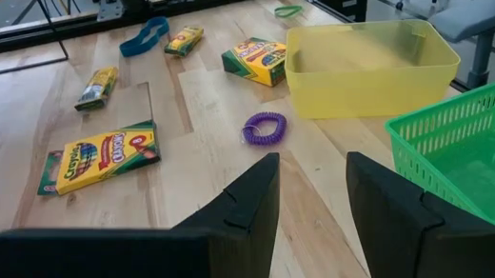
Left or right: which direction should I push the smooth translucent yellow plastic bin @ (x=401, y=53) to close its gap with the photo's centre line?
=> left
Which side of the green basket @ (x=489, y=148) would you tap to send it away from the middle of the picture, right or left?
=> left
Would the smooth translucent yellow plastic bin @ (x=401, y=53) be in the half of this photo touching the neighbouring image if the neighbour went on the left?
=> no
